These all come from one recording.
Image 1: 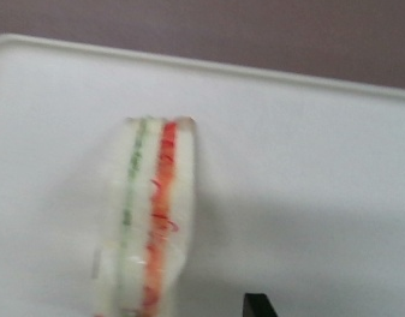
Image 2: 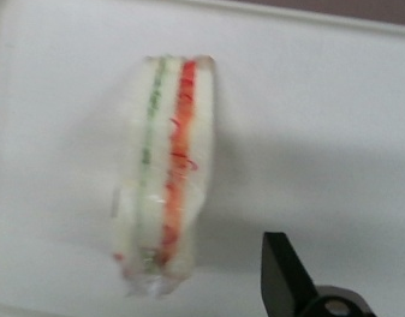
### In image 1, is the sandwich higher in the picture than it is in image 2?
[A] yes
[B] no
[B] no

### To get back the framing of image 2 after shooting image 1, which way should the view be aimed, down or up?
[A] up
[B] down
[B] down

